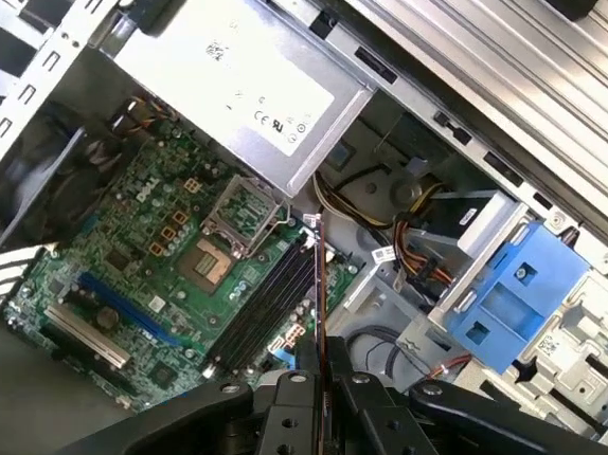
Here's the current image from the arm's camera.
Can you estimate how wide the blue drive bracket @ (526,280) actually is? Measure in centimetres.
Side to side, the width of the blue drive bracket @ (526,280) is about 4.5 centimetres.
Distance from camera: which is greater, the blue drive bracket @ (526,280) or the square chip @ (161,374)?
Ranking the blue drive bracket @ (526,280) and the square chip @ (161,374) by depth, the farther comes out as the square chip.
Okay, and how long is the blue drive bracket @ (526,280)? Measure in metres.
The longest visible dimension of the blue drive bracket @ (526,280) is 0.080 metres.
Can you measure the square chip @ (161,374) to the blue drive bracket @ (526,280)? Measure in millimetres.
The estimated distance from the blue drive bracket @ (526,280) to the square chip @ (161,374) is 321 millimetres.
